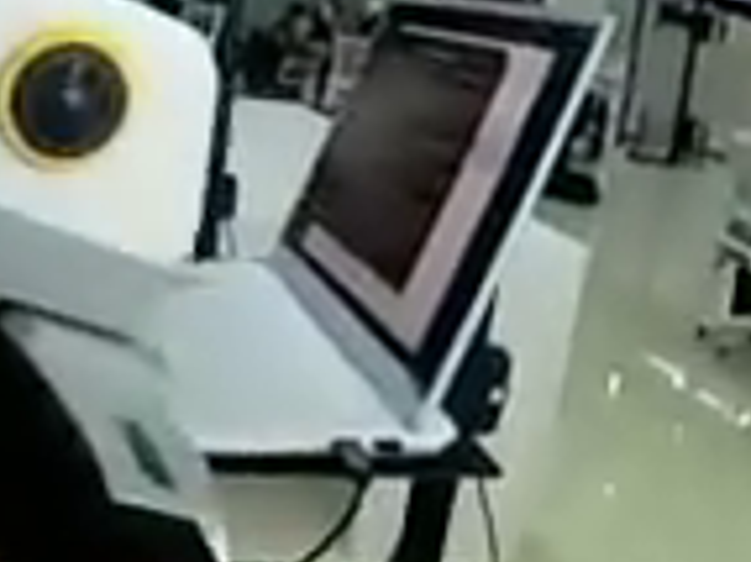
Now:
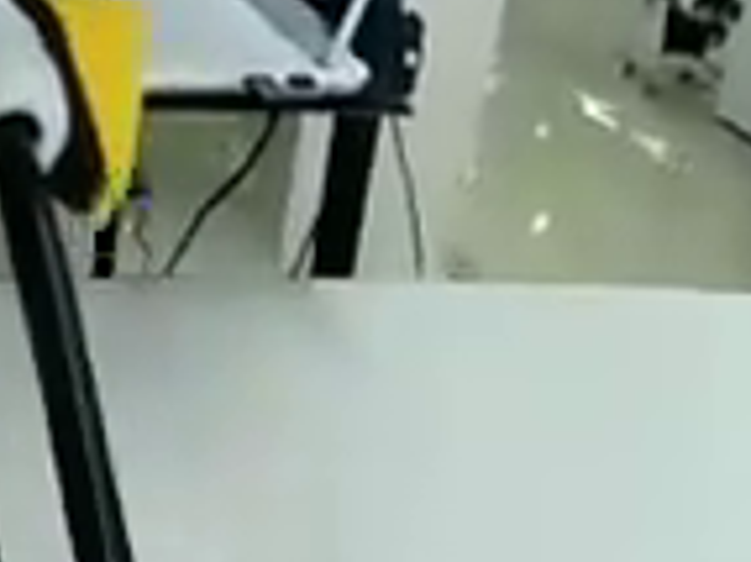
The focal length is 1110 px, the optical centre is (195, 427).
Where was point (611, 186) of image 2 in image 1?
[680, 453]
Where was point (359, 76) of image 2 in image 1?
[446, 435]
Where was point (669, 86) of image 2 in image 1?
[739, 349]
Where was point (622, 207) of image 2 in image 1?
[691, 475]
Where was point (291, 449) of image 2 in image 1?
out of view
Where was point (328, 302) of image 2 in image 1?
out of view
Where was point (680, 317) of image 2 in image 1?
out of view
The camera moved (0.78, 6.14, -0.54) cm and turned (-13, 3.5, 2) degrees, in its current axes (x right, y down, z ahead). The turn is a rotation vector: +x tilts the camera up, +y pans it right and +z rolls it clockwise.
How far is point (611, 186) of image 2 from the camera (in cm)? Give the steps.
In image 1: (680, 453)
Lens distortion: too large to triangulate
Estimated depth ≈ 317.7 cm
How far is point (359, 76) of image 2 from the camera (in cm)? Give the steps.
In image 1: (446, 435)
Lens distortion: too large to triangulate
Estimated depth ≈ 60.6 cm
